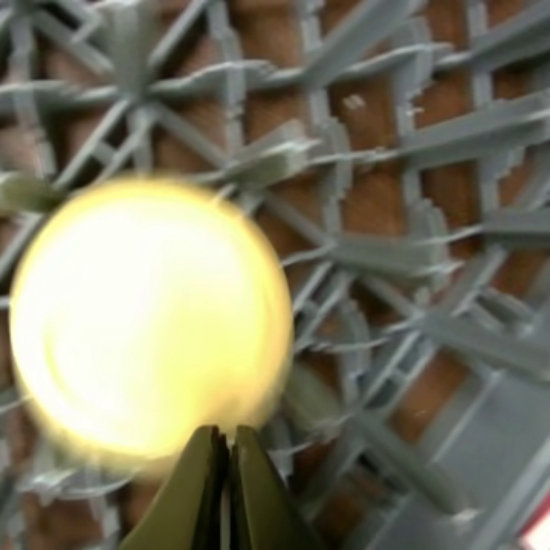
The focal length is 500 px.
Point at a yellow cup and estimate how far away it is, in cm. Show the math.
Position in the image: (148, 312)
Opposite edges: (20, 384), (276, 256)
Apparent size = √((276 − 20)² + (384 − 256)²) = 286 px
True size ≈ 5.8 cm
Depth = focal length × true size / apparent size = 500 × 5.8 / 286 = 10.1 cm
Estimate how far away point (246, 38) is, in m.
0.204
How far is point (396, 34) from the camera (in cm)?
19.9
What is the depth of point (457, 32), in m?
0.216
